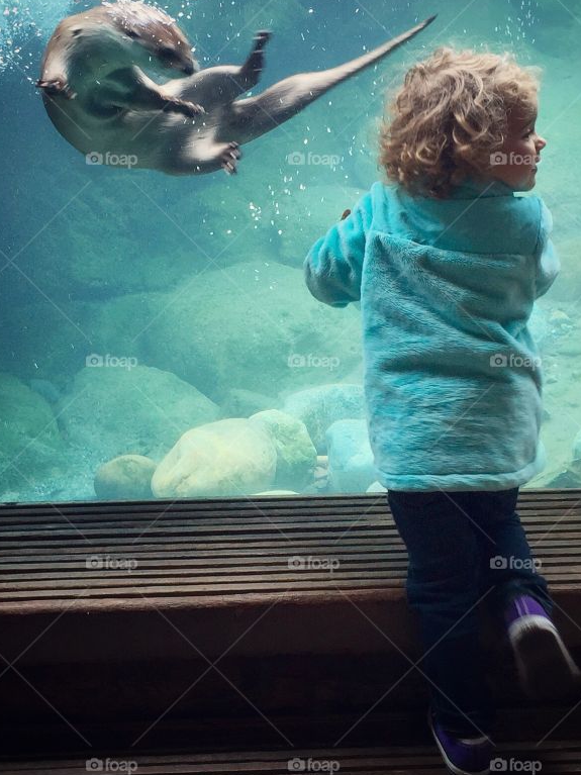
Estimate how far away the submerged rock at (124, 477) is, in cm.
454.3
